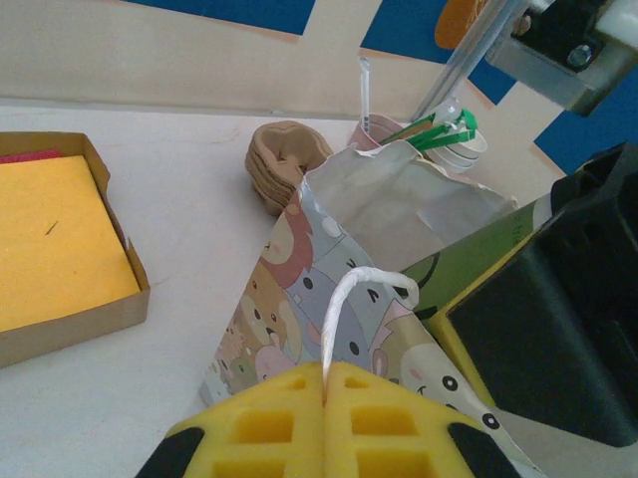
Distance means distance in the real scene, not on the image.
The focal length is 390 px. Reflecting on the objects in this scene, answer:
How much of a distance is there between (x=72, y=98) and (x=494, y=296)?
608 mm

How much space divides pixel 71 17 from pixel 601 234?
578mm

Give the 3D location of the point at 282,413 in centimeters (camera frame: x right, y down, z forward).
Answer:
(-0.7, 3.2, 7.1)

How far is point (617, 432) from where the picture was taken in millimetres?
103

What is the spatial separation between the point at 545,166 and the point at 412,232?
631 mm

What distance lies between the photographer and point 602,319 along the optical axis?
10.1 cm

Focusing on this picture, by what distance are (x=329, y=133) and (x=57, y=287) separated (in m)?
0.510

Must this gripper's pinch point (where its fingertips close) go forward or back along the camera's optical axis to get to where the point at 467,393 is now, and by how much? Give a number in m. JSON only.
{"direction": "forward", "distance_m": 0.035}

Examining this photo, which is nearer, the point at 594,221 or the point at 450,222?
the point at 594,221

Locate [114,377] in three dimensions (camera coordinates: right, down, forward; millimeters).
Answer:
(-175, 119, 330)

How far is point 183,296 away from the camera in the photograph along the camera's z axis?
0.403 meters

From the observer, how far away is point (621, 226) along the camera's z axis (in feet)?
0.298

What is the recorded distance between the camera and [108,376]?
0.329m

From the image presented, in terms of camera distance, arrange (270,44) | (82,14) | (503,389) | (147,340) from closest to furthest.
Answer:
(503,389) → (147,340) → (82,14) → (270,44)

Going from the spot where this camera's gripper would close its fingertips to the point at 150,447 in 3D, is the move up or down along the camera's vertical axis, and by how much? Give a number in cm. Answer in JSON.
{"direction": "down", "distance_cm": 13.2}

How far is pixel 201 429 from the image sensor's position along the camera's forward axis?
0.206 feet

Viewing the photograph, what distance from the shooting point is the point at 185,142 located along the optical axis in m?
0.550

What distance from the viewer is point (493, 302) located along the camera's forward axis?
113 mm

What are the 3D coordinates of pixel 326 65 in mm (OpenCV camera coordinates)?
(12, -310, 698)

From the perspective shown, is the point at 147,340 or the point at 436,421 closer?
the point at 436,421

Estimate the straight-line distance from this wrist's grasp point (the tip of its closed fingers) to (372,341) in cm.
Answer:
7.2

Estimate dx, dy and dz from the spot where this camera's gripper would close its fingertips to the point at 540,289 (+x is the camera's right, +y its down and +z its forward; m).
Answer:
(0.057, -0.021, 0.010)

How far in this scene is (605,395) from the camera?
102 mm

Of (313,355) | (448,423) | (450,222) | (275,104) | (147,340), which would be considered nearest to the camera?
(448,423)

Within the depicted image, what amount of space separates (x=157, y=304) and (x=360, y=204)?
0.248m

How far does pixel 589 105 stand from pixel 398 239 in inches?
6.10

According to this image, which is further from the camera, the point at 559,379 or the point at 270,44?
the point at 270,44
